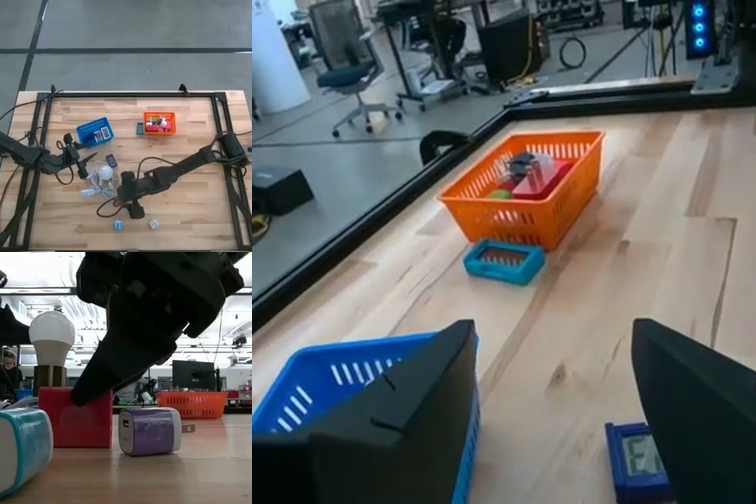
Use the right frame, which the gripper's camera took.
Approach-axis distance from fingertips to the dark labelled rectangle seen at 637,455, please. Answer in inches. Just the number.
2.9
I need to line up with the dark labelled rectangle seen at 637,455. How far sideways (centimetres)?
right: 4.8
